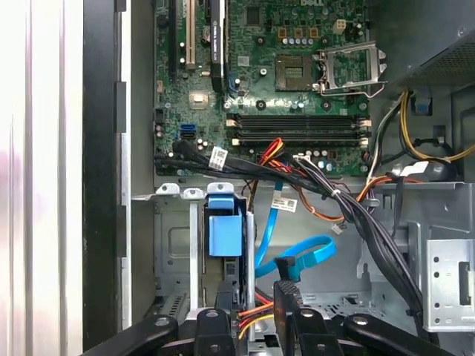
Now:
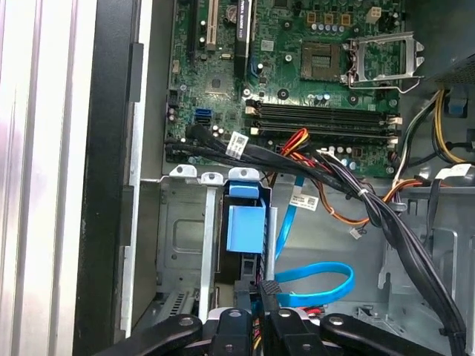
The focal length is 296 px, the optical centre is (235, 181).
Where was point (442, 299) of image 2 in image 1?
[407, 284]
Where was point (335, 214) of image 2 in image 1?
[315, 213]
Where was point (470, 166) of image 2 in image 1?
[427, 163]
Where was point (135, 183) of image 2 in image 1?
[127, 203]
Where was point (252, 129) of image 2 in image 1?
[233, 140]
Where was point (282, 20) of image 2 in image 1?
[255, 36]
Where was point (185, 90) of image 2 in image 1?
[169, 107]
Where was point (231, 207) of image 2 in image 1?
[210, 217]
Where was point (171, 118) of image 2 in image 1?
[159, 134]
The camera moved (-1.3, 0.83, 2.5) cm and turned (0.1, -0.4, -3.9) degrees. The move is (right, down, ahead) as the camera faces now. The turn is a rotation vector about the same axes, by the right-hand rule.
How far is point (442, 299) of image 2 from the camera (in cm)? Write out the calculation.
Same point in image 1: (407, 284)
Lens distortion: small
Without the rotation = (407, 284) rotated by (-0.1, 0.4, 3.9) degrees = (402, 297)
Shift in x = 402 - 442 = -40 px
Pixels from centre = 402 - 235 = 167 px
Depth = (focal length * move right - pixels from centre * move ahead) / shift = (296 * (-1.3) - 167 * 2.5) / (-40) = (-384.8 - 417.5) / (-40) = -802.3 / (-40) = 20.1 cm
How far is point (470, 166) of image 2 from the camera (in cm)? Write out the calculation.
Same point in image 1: (427, 163)
Lens distortion: small
Without the rotation = (427, 163) rotated by (-0.1, 0.4, 3.9) degrees = (431, 177)
Shift in x = 431 - 470 = -39 px
Pixels from centre = 431 - 235 = 196 px
Depth = (focal length * move right - pixels from centre * move ahead) / shift = (296 * (-1.3) - 196 * 2.5) / (-39) = (-384.8 - 490) / (-39) = -874.8 / (-39) = 22.4 cm
